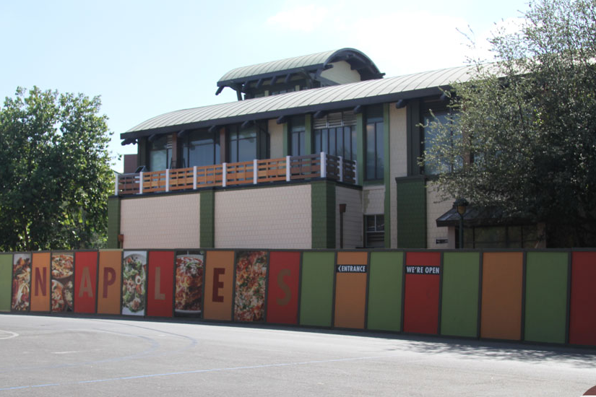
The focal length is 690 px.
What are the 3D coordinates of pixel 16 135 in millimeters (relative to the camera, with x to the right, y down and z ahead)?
(-17033, -3837, 41211)

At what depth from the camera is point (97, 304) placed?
28.0 meters

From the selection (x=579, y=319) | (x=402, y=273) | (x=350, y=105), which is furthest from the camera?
(x=350, y=105)

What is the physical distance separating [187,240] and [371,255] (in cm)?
1491

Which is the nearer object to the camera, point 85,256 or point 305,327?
point 305,327

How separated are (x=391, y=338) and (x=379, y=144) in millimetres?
14470

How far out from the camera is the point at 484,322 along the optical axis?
61.0ft

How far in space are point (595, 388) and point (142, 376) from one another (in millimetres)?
6573

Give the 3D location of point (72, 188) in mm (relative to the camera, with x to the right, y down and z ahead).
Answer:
(-14277, -668, 43095)

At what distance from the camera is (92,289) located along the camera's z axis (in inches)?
1114

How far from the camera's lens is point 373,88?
32.2 metres

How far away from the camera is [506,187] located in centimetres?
2223

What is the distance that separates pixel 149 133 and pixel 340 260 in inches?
751

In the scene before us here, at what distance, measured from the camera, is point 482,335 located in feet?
60.9

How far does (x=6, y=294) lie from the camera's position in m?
31.9

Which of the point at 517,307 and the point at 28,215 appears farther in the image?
the point at 28,215

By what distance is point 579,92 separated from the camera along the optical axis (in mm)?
21028

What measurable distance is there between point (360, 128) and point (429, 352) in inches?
712

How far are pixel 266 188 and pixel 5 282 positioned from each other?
1319 centimetres

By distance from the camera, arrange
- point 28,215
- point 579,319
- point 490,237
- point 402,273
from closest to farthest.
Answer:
point 579,319 < point 402,273 < point 490,237 < point 28,215

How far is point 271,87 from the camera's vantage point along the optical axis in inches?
1840

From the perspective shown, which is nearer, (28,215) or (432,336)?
(432,336)

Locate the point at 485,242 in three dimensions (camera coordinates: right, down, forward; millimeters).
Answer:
(7206, 1709, 26570)
